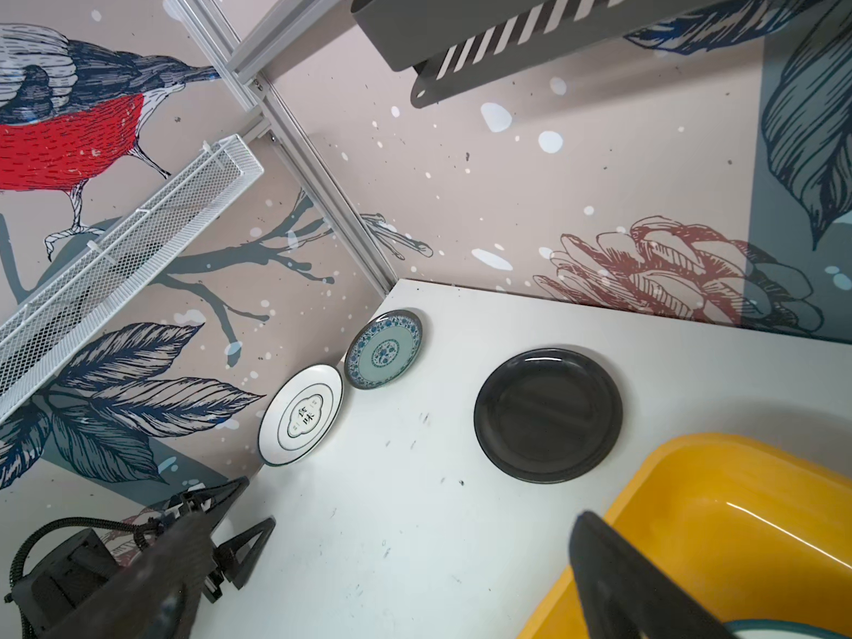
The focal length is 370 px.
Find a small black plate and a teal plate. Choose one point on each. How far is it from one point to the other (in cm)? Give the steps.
Small black plate: at (550, 413), depth ≈ 40.1 cm
Teal plate: at (383, 349), depth ≈ 62.1 cm
Offset in the image plane ≈ 19.3 cm
Depth offset = 62.1 - 40.1 = 22.0 cm
Straight-line distance = √(offset in the image plane² + depth offset²) = √(19.3² + 22.0²) = 29.3 cm
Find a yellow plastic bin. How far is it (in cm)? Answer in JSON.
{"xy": [774, 539], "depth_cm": 25.8}
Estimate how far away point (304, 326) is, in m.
0.695
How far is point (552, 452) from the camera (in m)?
0.372
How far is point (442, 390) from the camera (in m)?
0.505
